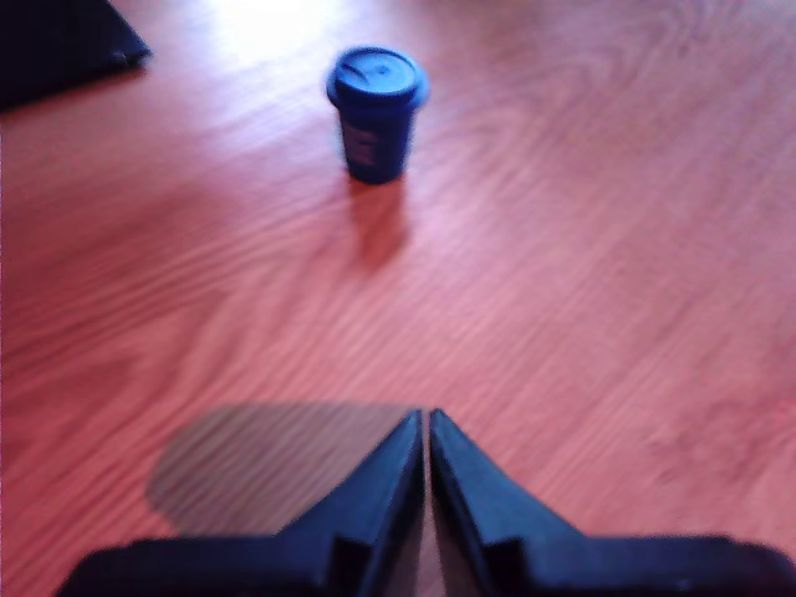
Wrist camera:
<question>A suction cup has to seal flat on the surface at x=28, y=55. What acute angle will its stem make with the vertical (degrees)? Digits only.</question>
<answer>2</answer>
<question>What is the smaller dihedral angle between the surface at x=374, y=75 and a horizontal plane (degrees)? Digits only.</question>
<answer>4</answer>
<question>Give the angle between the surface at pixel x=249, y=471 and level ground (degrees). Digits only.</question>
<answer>0</answer>
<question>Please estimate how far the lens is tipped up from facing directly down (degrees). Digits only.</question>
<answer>35</answer>
